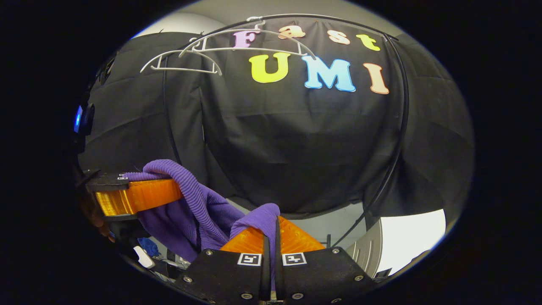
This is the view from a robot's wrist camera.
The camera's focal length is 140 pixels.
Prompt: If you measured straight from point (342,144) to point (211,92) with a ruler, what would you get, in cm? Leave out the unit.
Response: 105.4

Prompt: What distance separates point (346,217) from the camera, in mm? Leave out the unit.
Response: 1001

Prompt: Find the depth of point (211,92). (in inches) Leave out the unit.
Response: 35.1

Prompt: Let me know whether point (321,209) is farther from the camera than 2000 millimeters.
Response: No

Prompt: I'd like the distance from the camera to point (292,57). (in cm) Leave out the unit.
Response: 70.2

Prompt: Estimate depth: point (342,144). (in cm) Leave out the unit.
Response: 79.0

